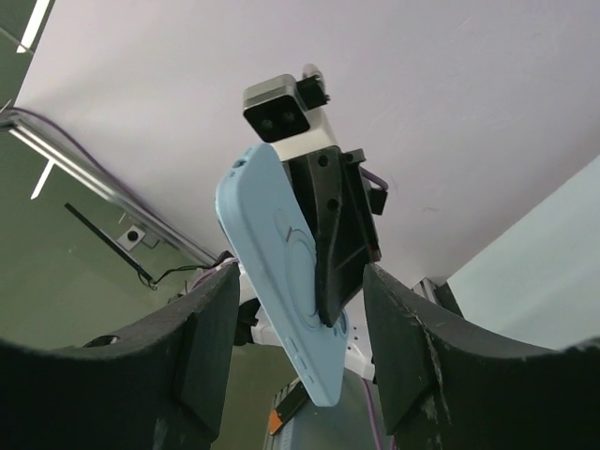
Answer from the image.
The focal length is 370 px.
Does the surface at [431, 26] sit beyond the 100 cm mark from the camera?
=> No.
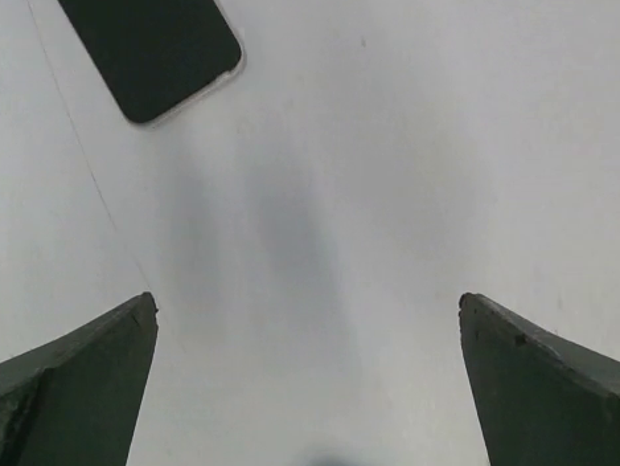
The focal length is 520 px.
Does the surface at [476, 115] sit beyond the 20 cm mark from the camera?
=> Yes.
